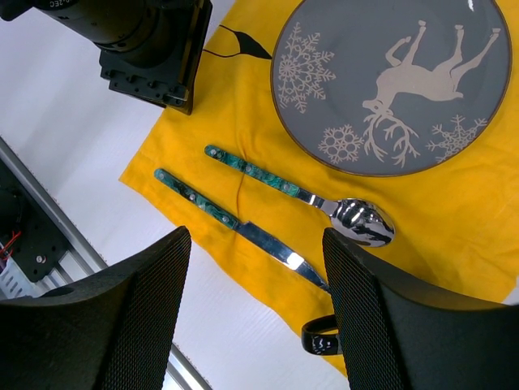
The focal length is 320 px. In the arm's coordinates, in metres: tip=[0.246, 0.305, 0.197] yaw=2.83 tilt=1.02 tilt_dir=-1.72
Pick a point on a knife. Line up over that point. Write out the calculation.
Knife: at (263, 240)
Spot straight below the gripper: (304, 234)
Error right in the image ~ -0.041 m
Error up in the image ~ -0.005 m
Image right, in the arm's axes = (cos(yaw), sin(yaw)) = (cos(2.83), sin(2.83)) = (-0.952, 0.307)
Image up, in the arm's axes = (-sin(yaw), cos(yaw)) = (-0.307, -0.952)
Move = error right * image right + error up * image up = -0.041 * (-0.952, 0.307) + (-0.005) * (-0.307, -0.952) = (0.041, -0.008) m
Target = tip + move = (0.246, 0.305) + (0.041, -0.008) = (0.287, 0.297) m
Distance to move = sqrt(0.041**2 + (-0.008)**2) = 0.042 m
Lined up already (within 0.02 m)? 0.042 >= 0.02, so no
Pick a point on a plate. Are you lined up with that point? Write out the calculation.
Plate: at (386, 87)
Spot straight below the gripper: (304, 234)
Error right in the image ~ 0.083 m
Error up in the image ~ 0.143 m
Image right, in the arm's axes = (cos(yaw), sin(yaw)) = (cos(2.83), sin(2.83)) = (-0.952, 0.307)
Image up, in the arm's axes = (-sin(yaw), cos(yaw)) = (-0.307, -0.952)
Move = error right * image right + error up * image up = 0.083 * (-0.952, 0.307) + 0.143 * (-0.307, -0.952) = (-0.123, -0.111) m
Target = tip + move = (0.246, 0.305) + (-0.123, -0.111) = (0.123, 0.194) m
Distance to move = sqrt((-0.123)**2 + (-0.111)**2) = 0.166 m
Lined up (within 0.02 m)? 0.166 >= 0.02, so no
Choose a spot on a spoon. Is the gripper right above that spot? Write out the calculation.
Spoon: at (359, 219)
Spot straight below the gripper: (304, 234)
Error right in the image ~ 0.053 m
Error up in the image ~ 0.014 m
Image right, in the arm's axes = (cos(yaw), sin(yaw)) = (cos(2.83), sin(2.83)) = (-0.952, 0.307)
Image up, in the arm's axes = (-sin(yaw), cos(yaw)) = (-0.307, -0.952)
Move = error right * image right + error up * image up = 0.053 * (-0.952, 0.307) + 0.014 * (-0.307, -0.952) = (-0.055, 0.003) m
Target = tip + move = (0.246, 0.305) + (-0.055, 0.003) = (0.191, 0.308) m
Distance to move = sqrt((-0.055)**2 + 0.003**2) = 0.055 m
Lined up (within 0.02 m)? 0.055 >= 0.02, so no
